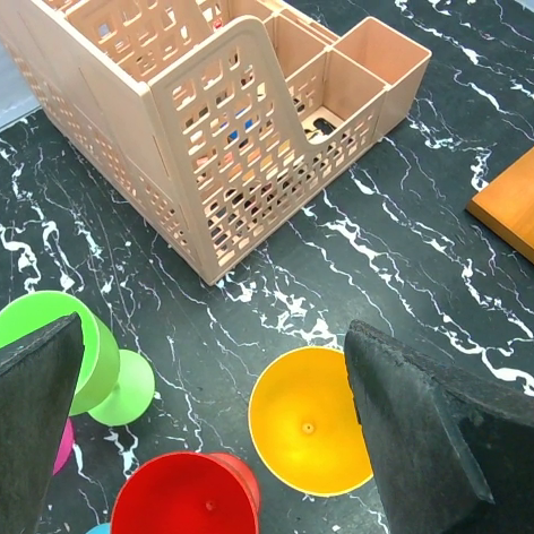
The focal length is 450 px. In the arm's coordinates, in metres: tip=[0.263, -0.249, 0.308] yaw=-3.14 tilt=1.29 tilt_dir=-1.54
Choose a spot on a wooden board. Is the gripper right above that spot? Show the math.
Wooden board: at (533, 206)
Going straight down, the gripper lands at: (243, 420)
Error right in the image: about 0.295 m
Error up in the image: about 0.201 m
Image right, in the arm's axes = (cos(yaw), sin(yaw)) = (cos(-3.14), sin(-3.14)) = (-1.000, -0.002)
Image up, in the arm's axes = (-sin(yaw), cos(yaw)) = (0.002, -1.000)
Move = error right * image right + error up * image up = 0.295 * (-1.000, -0.002) + 0.201 * (0.002, -1.000) = (-0.295, -0.202) m
Goal = tip + move = (0.263, -0.249) + (-0.295, -0.202) = (-0.032, -0.451) m
Length of the move = sqrt((-0.295)^2 + (-0.202)^2) = 0.358 m
Lined up (within 0.02 m)? 0.358 >= 0.02, so no
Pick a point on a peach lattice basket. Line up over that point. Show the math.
Peach lattice basket: at (218, 110)
Going straight down, the gripper lands at: (243, 420)
Error right in the image: about -0.005 m
Error up in the image: about 0.161 m
Image right, in the arm's axes = (cos(yaw), sin(yaw)) = (cos(-3.14), sin(-3.14)) = (-1.000, -0.002)
Image up, in the arm's axes = (-sin(yaw), cos(yaw)) = (0.002, -1.000)
Move = error right * image right + error up * image up = -0.005 * (-1.000, -0.002) + 0.161 * (0.002, -1.000) = (0.005, -0.161) m
Goal = tip + move = (0.263, -0.249) + (0.005, -0.161) = (0.268, -0.410) m
Length of the move = sqrt(0.005^2 + (-0.161)^2) = 0.161 m
Lined up before moving (within 0.02 m)? 0.161 >= 0.02, so no
